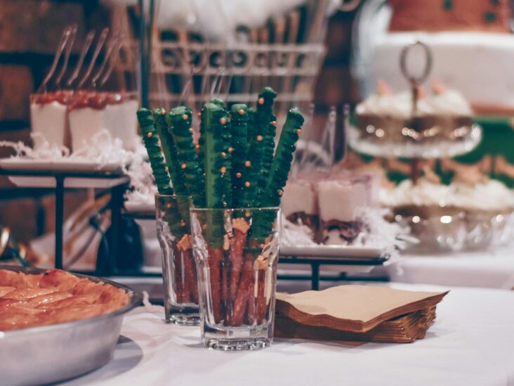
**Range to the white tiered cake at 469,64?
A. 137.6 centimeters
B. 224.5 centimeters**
B.

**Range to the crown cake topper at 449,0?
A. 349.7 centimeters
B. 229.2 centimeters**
B.

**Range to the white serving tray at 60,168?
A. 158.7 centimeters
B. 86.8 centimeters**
A.

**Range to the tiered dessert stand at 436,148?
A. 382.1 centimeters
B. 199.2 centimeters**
B.

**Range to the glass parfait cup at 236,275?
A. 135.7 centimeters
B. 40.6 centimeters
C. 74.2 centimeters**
A.

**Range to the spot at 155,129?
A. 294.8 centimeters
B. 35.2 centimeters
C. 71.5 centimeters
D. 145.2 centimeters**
D.

